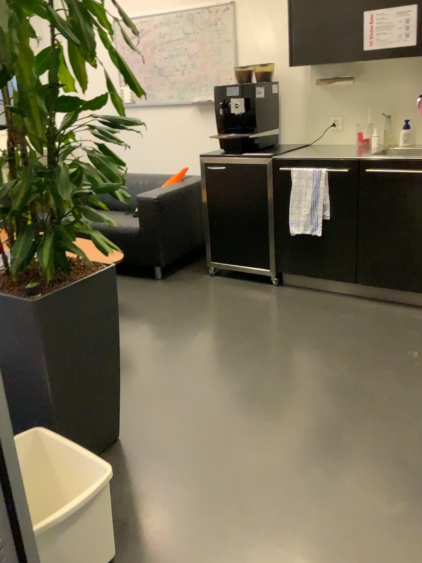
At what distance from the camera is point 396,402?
2375mm

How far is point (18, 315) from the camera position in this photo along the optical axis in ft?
5.82

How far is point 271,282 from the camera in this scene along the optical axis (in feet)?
12.4

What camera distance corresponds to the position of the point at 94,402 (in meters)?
2.09

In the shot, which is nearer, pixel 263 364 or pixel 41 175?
pixel 41 175

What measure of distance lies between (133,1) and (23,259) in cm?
327

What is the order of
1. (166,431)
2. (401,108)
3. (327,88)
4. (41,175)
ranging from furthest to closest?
1. (327,88)
2. (401,108)
3. (166,431)
4. (41,175)

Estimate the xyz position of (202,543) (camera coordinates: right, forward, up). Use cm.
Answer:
(-3, 173, -81)

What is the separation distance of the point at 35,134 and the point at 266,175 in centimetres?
205

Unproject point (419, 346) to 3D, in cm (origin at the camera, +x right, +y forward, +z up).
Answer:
(108, 285, -34)

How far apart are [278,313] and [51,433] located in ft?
6.00

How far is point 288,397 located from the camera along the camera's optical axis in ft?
8.12

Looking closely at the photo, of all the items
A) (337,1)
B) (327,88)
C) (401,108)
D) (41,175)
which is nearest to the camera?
(41,175)

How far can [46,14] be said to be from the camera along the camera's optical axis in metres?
1.61

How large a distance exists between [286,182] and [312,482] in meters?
1.99

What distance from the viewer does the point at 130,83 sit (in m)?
1.76

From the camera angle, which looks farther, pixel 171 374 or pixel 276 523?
pixel 171 374

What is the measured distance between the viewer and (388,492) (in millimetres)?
1882

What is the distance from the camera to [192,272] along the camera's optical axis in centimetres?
425

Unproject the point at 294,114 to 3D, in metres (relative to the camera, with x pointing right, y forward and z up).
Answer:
(0.61, 3.93, 1.22)

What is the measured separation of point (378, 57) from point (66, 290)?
2395mm

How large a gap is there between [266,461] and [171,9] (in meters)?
3.51

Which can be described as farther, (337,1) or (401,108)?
(401,108)
